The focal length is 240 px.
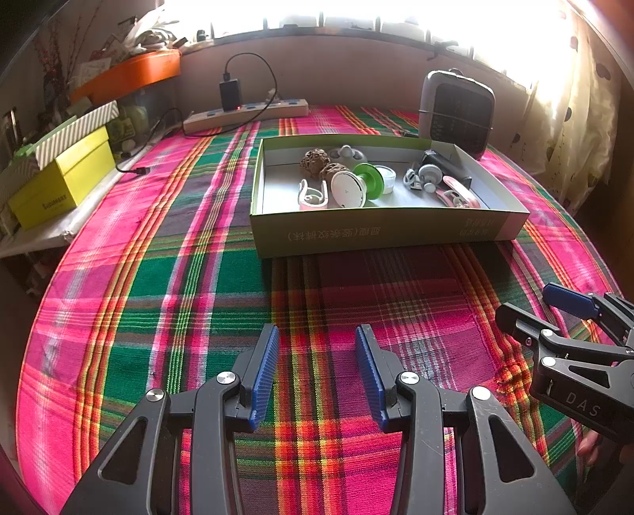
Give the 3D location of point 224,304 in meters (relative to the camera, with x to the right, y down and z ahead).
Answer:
(-0.056, 0.021, 0.140)

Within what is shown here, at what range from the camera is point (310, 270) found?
157 mm

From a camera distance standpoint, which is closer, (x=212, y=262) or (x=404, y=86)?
(x=212, y=262)

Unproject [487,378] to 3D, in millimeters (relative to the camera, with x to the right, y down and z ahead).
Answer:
(99, 63, 106)

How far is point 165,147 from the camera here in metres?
0.343

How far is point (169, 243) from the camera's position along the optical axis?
174mm

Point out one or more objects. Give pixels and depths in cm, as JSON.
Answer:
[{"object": "power strip", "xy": [245, 113], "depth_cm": 38.4}, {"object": "grey fan heater", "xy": [457, 111], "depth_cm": 24.9}, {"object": "shallow green cardboard box", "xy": [380, 231], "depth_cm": 15.4}]

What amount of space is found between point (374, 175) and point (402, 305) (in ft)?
0.356

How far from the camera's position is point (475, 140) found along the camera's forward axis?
26.9 centimetres

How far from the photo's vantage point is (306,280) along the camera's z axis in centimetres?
15.2

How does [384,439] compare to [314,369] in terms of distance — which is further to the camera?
[314,369]

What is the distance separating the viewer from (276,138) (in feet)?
0.749

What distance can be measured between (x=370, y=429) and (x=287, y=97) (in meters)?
0.645

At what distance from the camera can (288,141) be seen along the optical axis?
0.233 metres

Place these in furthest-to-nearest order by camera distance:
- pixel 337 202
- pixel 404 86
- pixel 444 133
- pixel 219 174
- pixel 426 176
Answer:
pixel 404 86 > pixel 444 133 > pixel 219 174 > pixel 426 176 > pixel 337 202

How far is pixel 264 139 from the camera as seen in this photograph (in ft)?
0.744

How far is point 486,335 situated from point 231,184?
0.257 meters

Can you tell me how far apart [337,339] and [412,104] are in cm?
64.8
